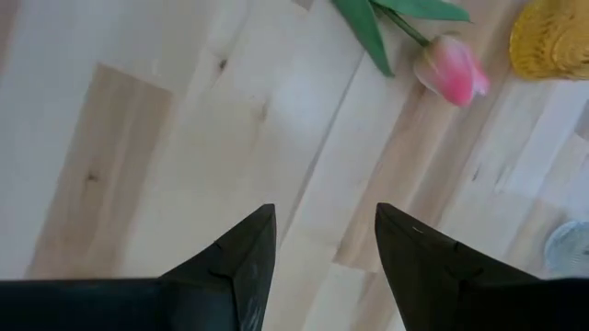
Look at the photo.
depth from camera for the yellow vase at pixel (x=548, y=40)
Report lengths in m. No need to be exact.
About 0.20 m.
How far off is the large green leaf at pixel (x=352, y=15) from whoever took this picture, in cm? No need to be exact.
About 18 cm.
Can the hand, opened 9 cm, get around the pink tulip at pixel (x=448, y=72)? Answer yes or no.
Yes.
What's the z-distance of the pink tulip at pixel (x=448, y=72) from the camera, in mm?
About 174 mm.
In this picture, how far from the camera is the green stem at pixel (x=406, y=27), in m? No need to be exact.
About 0.19 m.
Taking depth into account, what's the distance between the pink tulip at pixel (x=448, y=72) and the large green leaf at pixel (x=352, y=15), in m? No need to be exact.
About 0.07 m.
